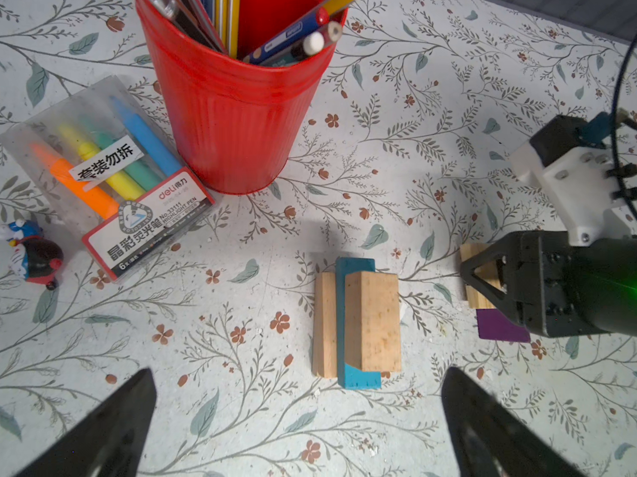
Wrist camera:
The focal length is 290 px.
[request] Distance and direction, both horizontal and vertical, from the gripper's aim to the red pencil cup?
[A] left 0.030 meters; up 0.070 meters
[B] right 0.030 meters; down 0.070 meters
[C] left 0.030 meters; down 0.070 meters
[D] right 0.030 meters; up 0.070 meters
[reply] [A]
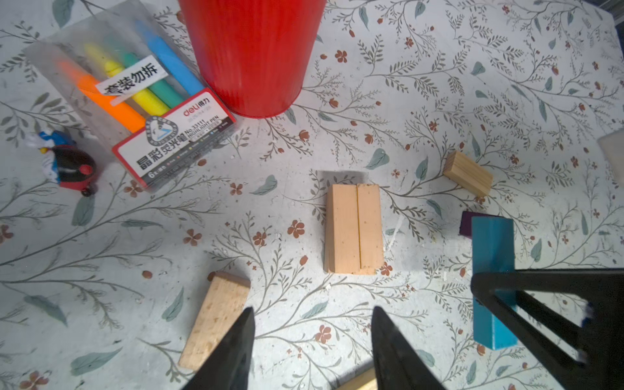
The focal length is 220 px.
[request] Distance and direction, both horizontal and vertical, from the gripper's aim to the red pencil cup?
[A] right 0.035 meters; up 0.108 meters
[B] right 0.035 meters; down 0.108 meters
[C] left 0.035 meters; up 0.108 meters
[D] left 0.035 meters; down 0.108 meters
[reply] [C]
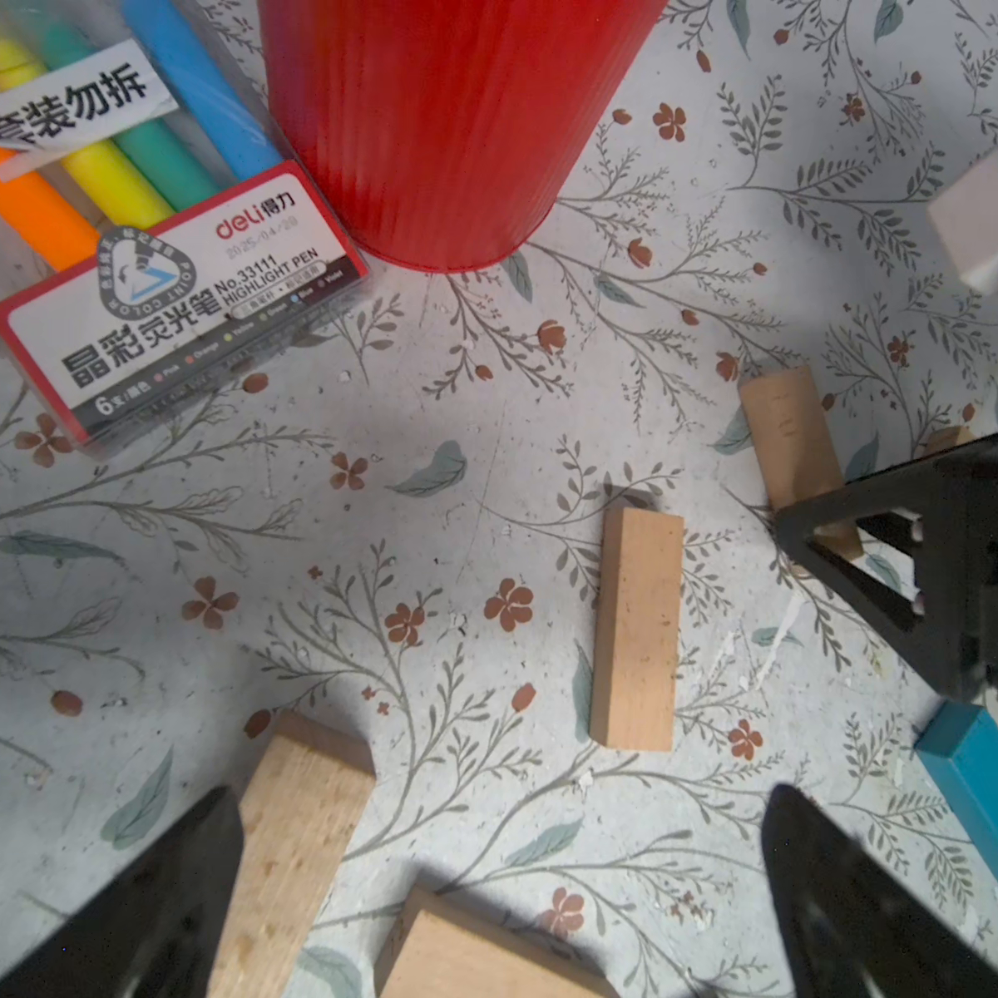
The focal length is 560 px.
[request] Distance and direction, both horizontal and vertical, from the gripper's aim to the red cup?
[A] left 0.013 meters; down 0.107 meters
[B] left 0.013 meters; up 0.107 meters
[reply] [B]
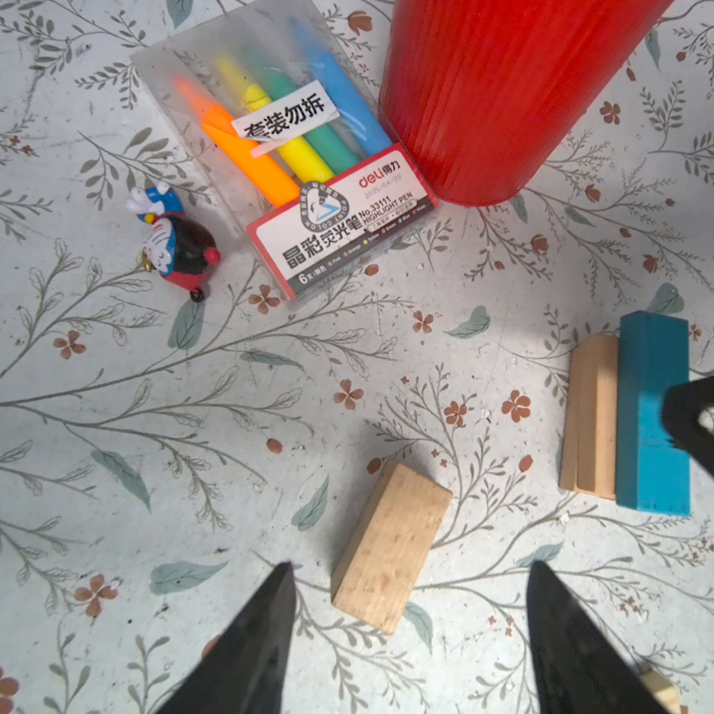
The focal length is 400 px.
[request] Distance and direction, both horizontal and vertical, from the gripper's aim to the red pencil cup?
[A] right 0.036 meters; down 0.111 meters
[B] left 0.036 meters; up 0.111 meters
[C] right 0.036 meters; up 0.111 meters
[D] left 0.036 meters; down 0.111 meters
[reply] [C]
